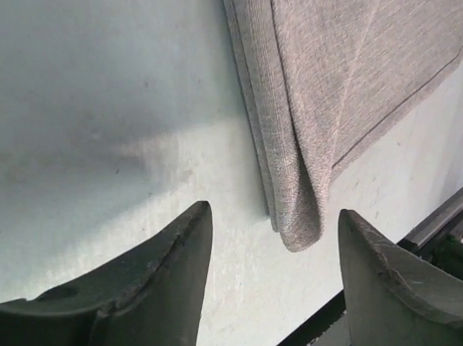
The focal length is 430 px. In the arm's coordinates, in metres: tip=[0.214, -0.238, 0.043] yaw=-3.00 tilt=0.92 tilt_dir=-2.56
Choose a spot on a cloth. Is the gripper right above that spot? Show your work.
Cloth: pixel (351, 2)
Where the gripper would land: (204, 183)
Error right in the picture ≈ 0.089 m
Error up in the picture ≈ 0.057 m
Picture right, in the arm's axes = (cos(yaw), sin(yaw)) = (cos(-3.00), sin(-3.00)) = (-0.990, -0.141)
Picture up, in the arm's axes = (-sin(yaw), cos(yaw)) = (0.141, -0.990)
Move = error right · picture right + error up · picture up = 0.089 · (-0.990, -0.141) + 0.057 · (0.141, -0.990) = (-0.080, -0.069) m
Goal = tip + move = (0.214, -0.238) + (-0.080, -0.069) = (0.134, -0.307) m
Distance to move = √((-0.080)² + (-0.069)²) = 0.106 m
Lined up (within 0.02 m)? 0.106 ≥ 0.02, so no
